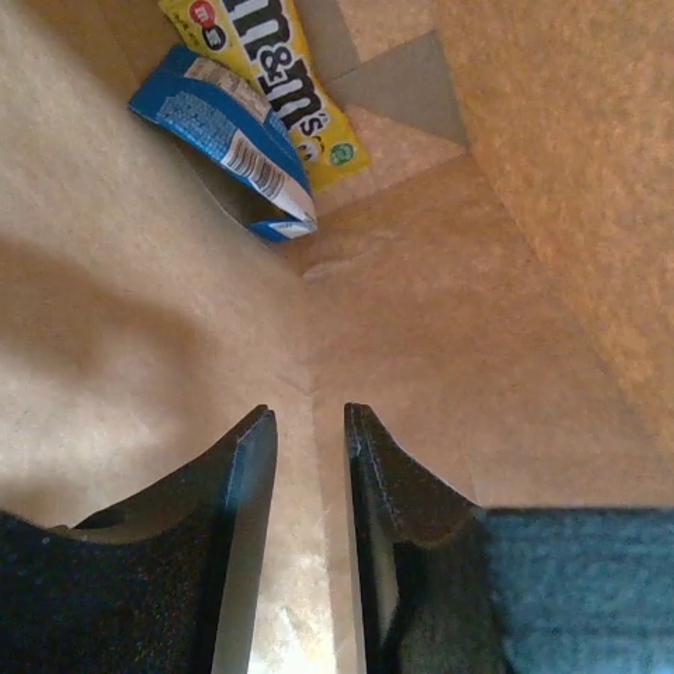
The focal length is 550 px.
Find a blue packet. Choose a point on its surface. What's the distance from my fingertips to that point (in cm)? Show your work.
Where the fingertips would meet: pixel (307, 413), depth ≈ 14.9 cm
Blue packet: pixel (193, 97), depth ≈ 23.2 cm
Ahead = object depth - fingertip depth = 23.2 - 14.9 = 8.3 cm
Right of the fingertips ≈ -5.3 cm
Down from the fingertips ≈ -12.3 cm
Distance = √(ahead² + right² + down²) = √(8.3² + (-5.3)² + (-12.3)²) = 15.8 cm
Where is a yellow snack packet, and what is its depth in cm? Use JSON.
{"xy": [254, 35], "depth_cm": 25.2}
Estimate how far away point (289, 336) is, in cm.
27.9
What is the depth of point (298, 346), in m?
0.28
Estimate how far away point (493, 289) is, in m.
0.26
